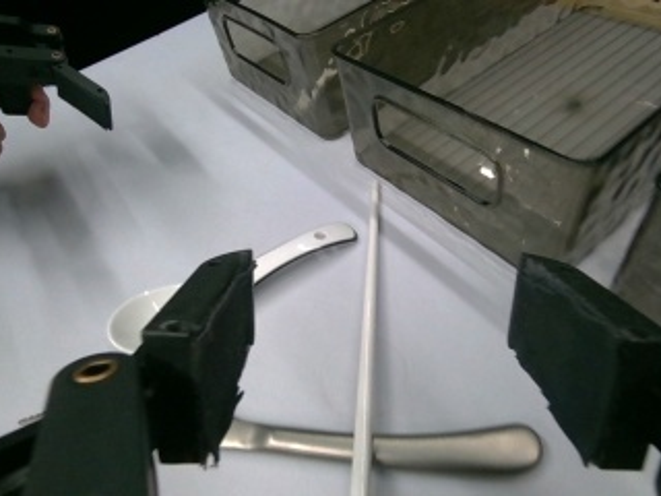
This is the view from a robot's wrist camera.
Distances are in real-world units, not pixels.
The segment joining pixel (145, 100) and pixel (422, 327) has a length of 34 centimetres.
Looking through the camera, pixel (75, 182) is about 35 centimetres away.
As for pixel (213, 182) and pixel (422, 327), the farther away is pixel (213, 182).
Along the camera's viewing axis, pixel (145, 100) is 41 centimetres out.
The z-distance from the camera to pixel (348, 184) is 28 centimetres.
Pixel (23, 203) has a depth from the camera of 35 centimetres.
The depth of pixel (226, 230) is 28 centimetres.
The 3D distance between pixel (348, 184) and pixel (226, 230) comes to 8 centimetres.
